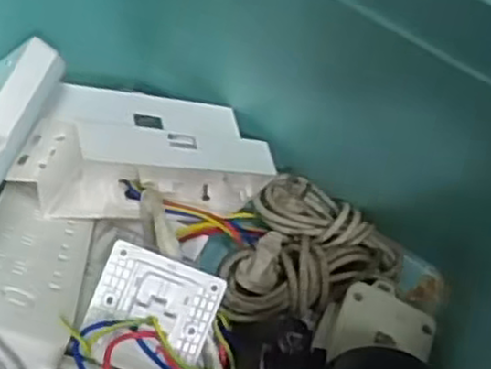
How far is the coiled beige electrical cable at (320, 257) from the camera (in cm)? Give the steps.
Opposite edges: (220, 264), (399, 264)
Actual size ~ 15.2 cm
Apparent size = 399 - 220 = 179 px
Focal length ~ 720 px
Distance = focal length * actual size / apparent size = 720 * 15.2 / 179 = 61.1 cm
